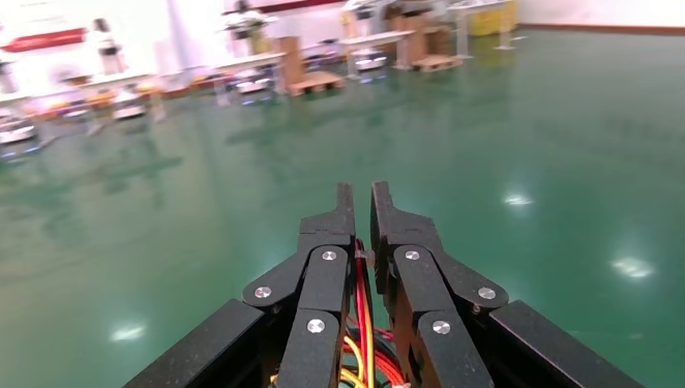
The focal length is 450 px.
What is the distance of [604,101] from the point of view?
4.707 m

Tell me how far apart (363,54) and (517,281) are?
657.3 centimetres

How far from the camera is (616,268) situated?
2.409 metres

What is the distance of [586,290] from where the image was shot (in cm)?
229.0

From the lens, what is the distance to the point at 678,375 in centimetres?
182.4

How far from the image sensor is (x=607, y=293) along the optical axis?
2254 mm

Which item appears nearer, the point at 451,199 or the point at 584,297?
the point at 584,297

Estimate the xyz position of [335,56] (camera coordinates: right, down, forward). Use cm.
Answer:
(-13.2, -268.0, 877.4)

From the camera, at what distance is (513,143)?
13.276 ft

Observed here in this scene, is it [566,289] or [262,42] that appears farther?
[262,42]

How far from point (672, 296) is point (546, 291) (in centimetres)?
57.3

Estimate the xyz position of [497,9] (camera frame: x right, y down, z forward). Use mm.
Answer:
(2979, -3552, 8670)

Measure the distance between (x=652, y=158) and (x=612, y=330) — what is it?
81.62 inches

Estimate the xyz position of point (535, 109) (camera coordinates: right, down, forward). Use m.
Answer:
(2.043, -0.899, 4.770)

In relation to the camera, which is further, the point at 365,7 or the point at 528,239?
the point at 365,7

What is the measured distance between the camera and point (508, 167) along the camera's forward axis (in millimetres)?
3638

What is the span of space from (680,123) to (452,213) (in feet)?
8.523

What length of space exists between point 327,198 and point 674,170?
8.480 feet

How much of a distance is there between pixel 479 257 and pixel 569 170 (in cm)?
137.8

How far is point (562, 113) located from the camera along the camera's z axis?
180.02 inches

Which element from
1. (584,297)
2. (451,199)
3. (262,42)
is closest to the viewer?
(584,297)

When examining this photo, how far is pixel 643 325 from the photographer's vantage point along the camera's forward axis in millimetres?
2062

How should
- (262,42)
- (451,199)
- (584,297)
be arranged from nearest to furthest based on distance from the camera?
(584,297)
(451,199)
(262,42)
